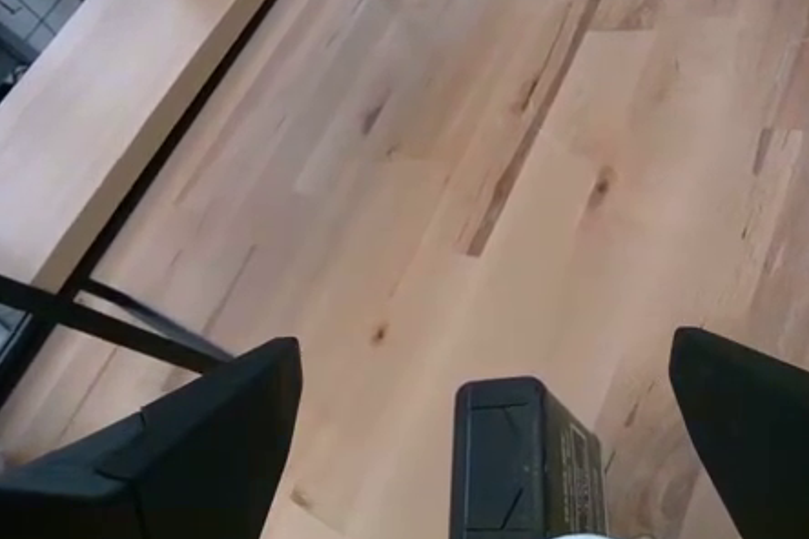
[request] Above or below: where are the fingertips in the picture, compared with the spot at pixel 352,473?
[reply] Above.
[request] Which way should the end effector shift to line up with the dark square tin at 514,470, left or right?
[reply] Right.
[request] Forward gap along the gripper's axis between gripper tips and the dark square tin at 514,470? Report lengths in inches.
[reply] 1.9in.
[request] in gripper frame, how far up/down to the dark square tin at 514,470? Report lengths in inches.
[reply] 2.6in down.
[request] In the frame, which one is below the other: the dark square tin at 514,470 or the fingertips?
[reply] The dark square tin at 514,470.
